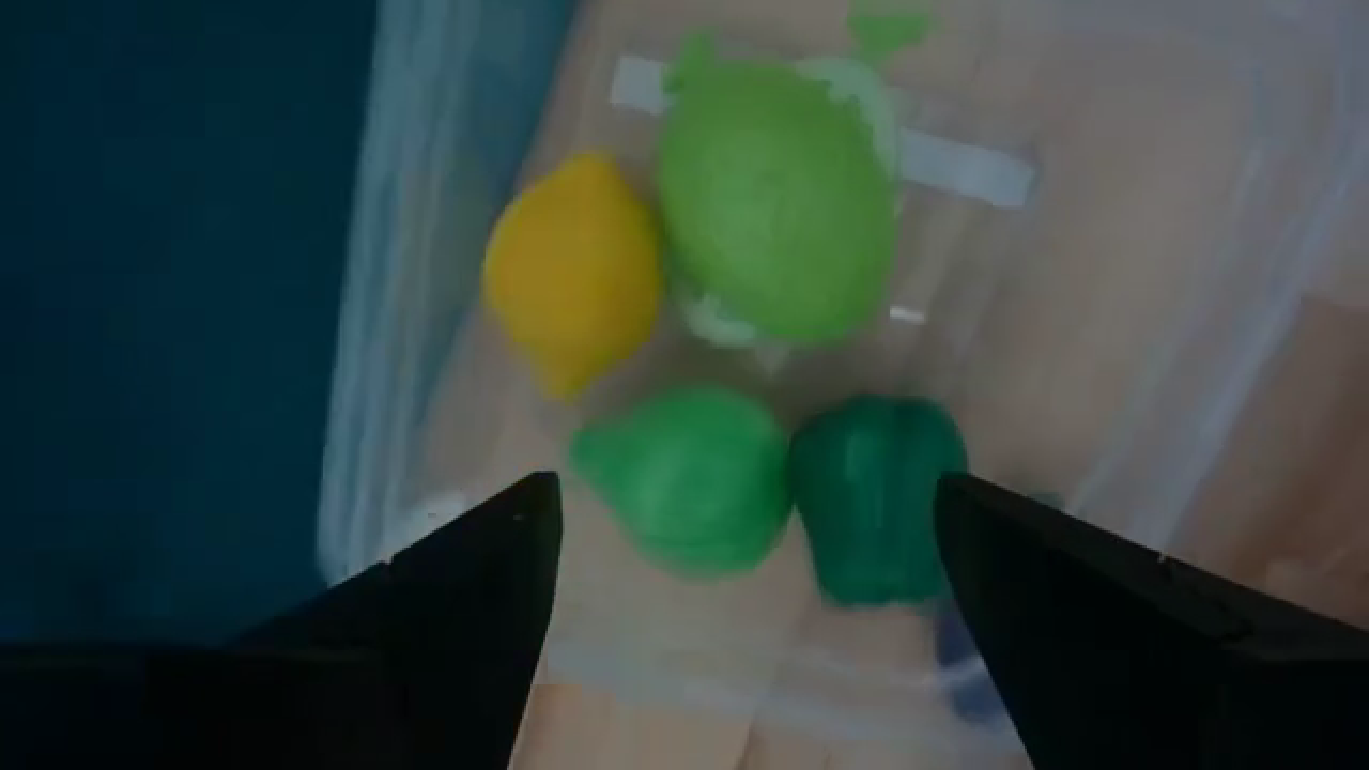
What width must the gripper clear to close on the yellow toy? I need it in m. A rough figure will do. 0.04 meters
